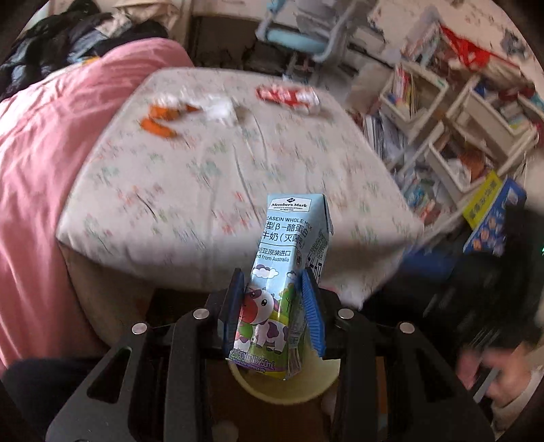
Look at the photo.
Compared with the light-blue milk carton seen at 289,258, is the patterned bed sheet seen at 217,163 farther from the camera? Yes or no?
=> yes
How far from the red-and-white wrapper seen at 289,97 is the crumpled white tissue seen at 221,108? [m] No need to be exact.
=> 0.16 m
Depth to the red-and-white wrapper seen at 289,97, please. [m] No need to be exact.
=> 0.38 m
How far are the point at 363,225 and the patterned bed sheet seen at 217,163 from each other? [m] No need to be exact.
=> 0.20 m
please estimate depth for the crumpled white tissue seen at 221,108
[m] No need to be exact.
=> 0.30 m
